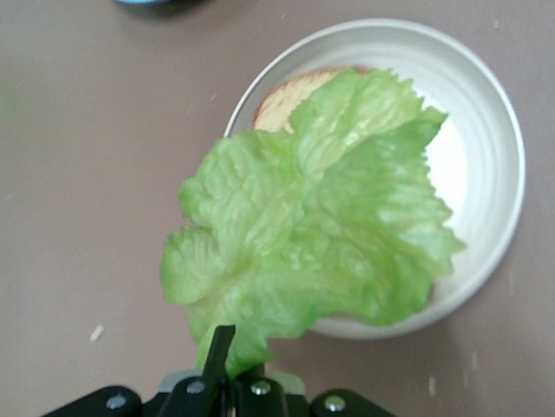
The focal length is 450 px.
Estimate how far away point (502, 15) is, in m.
0.280
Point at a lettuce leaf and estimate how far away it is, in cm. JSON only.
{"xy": [319, 218], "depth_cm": 14.6}
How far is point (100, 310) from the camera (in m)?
0.397
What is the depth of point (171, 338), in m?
0.358
